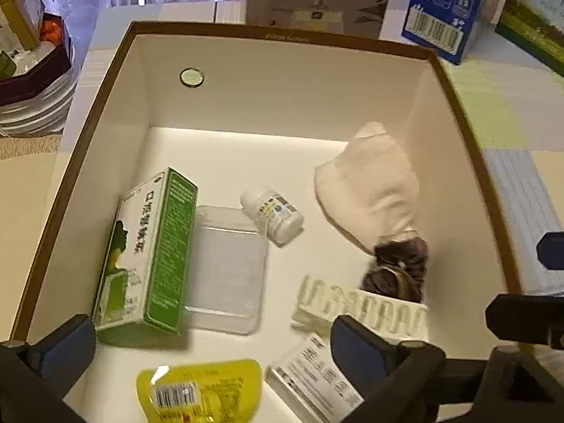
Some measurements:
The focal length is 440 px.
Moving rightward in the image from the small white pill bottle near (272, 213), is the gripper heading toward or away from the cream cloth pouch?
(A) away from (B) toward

(B)

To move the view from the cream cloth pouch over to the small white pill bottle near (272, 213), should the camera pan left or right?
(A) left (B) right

(A)

